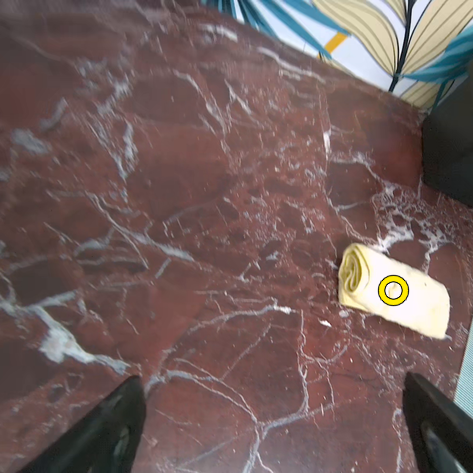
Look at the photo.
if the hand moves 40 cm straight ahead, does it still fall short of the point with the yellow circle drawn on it No.
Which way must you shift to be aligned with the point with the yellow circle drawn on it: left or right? Right.
